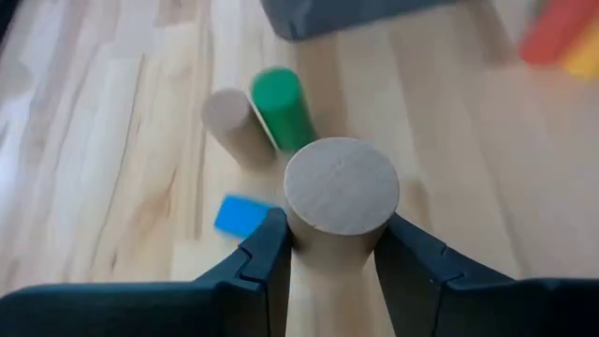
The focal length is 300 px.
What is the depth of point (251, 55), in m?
0.27
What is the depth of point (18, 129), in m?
0.28
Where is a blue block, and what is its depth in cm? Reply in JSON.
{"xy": [241, 212], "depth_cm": 19.8}
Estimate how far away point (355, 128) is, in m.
0.22
